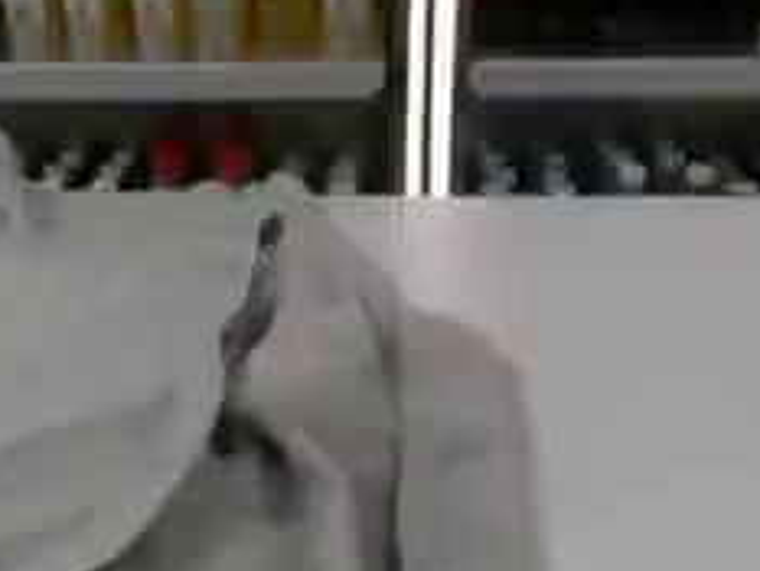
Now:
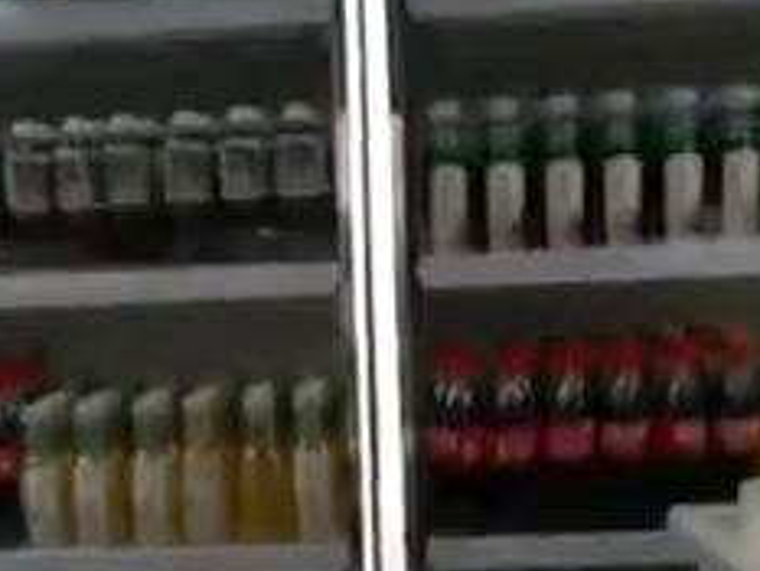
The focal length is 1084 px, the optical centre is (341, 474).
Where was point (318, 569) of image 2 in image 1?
[349, 89]
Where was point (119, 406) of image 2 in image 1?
out of view
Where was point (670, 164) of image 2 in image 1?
out of view
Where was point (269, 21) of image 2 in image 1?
out of view
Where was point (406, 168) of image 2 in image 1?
out of view
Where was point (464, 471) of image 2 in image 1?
out of view
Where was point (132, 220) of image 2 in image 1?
out of view
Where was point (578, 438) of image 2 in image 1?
out of view
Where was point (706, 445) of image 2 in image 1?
out of view
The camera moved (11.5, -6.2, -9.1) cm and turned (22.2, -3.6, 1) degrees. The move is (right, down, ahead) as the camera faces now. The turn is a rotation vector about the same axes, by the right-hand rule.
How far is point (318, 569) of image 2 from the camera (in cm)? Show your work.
In image 1: (349, 89)
Lens distortion: small
Without the rotation = (349, 89) rotated by (-22.2, 3.6, -1) degrees = (413, 523)
Shift in x = 413 - 318 = 95 px
Pixels from centre = 413 - 341 = 72 px
Depth = (focal length × move right - pixels from centre × move ahead) / shift = (1084 × 11.5 - 72 × (-9.1)) / 95 = (12466 - (-655.2)) / 95 = 13121.2 / 95 = 138.1 cm
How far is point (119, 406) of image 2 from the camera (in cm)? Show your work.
In image 1: out of view, so can't triangulate
Depth by eye ≈ 145.2 cm
